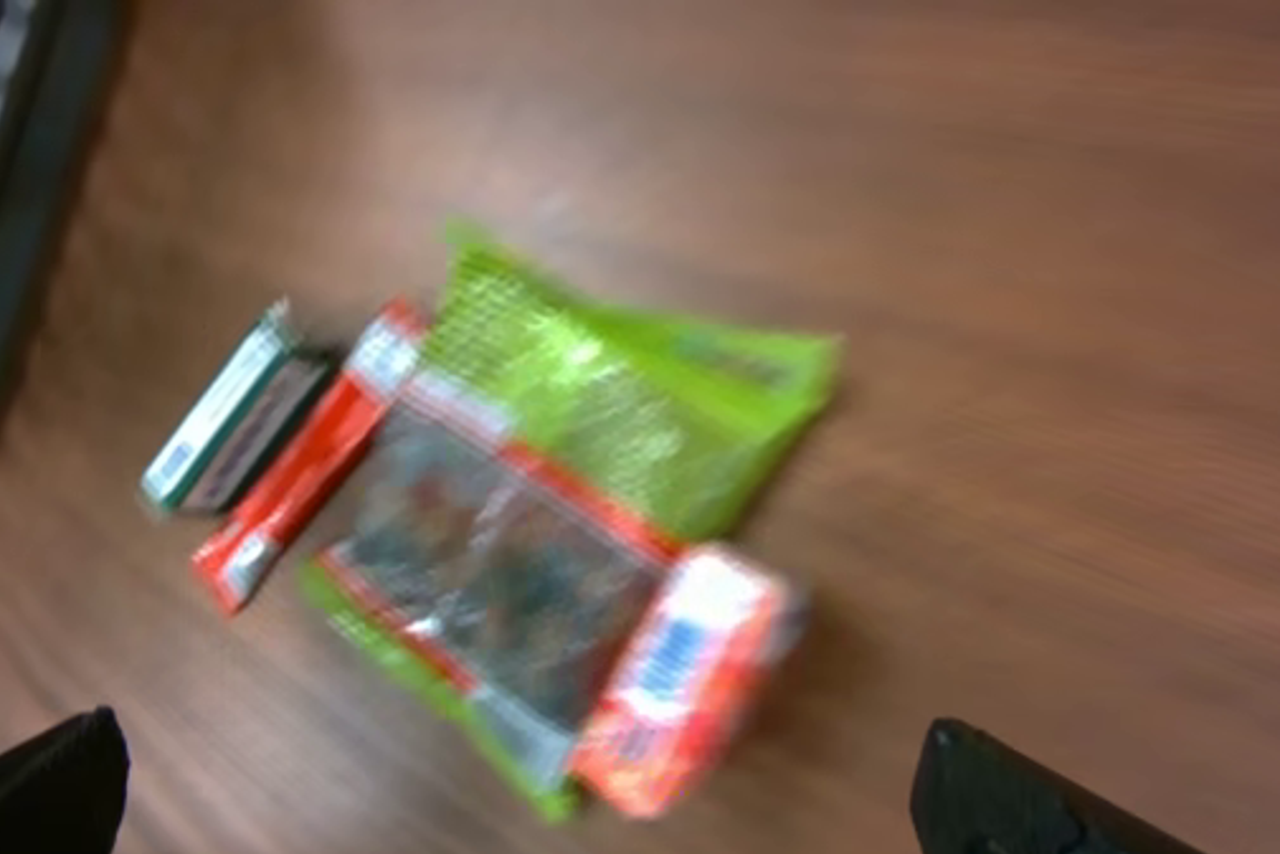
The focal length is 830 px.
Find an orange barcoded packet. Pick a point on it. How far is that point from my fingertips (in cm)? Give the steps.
Where the fingertips would meet: pixel (517, 755), depth ≈ 9.5 cm
Orange barcoded packet: pixel (726, 617), depth ≈ 21.2 cm
Forward = object depth - fingertip depth = 21.2 - 9.5 = 11.7 cm
Right of the fingertips ≈ 5.3 cm
Down from the fingertips ≈ 0.7 cm
Distance = sqrt(forward^2 + right^2 + down^2) = sqrt(11.7^2 + 5.3^2 + 0.7^2) = 12.9 cm
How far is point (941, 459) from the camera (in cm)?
24.1
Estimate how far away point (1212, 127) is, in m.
0.221
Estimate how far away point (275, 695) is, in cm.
34.8
